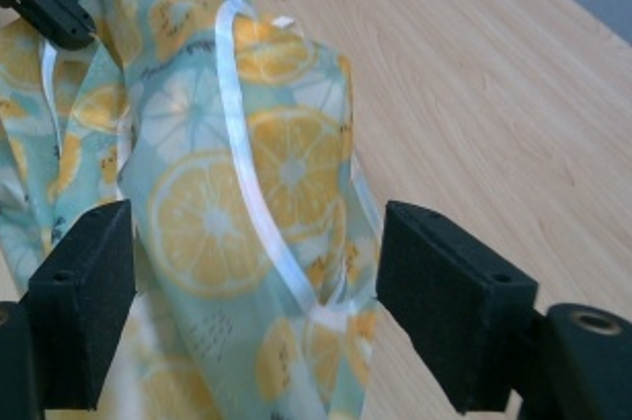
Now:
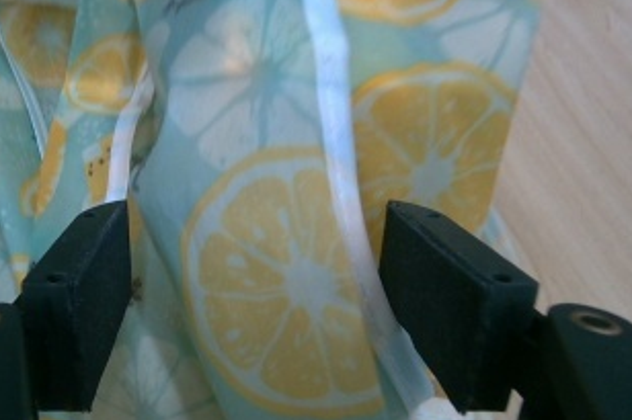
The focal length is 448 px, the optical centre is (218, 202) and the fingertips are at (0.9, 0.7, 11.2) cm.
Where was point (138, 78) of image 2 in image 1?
[122, 115]
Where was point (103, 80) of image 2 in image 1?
[97, 113]
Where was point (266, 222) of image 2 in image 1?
[193, 190]
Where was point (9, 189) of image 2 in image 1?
[39, 186]
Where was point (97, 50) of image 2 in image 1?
[98, 92]
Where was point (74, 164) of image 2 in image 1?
[90, 161]
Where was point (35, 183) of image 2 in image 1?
[57, 180]
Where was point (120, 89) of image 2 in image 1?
[108, 120]
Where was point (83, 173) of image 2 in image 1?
[97, 166]
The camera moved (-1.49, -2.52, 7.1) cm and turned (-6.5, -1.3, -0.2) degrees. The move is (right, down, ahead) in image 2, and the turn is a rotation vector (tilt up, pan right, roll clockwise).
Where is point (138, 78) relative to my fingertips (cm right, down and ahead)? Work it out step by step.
Same point in image 1: (122, 115)
Lens distortion: small, but the parallax is too slight for a reliable depth
Estimated depth: about 15.5 cm
Right of the camera = (x - centre x) * depth / focal length = (138 - 218) * 15.5 / 448 = -2.8 cm
Down from the camera = (y - centre y) * depth / focal length = (78 - 202) * 15.5 / 448 = -4.3 cm
From the fingertips = (right, down, depth) - fingertips = (-2.8, -4.3, 15.5) - (0.9, 0.7, 11.2) = (-3.7, -5.0, 4.3) cm
Between the fingers? no
